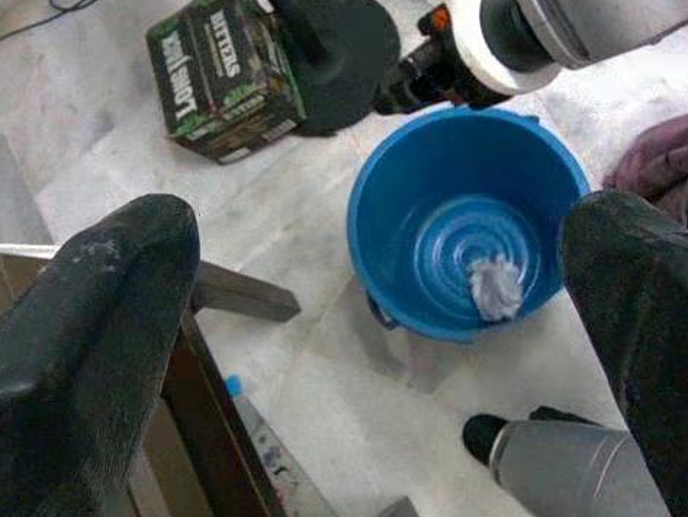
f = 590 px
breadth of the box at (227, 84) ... 8.4 inches
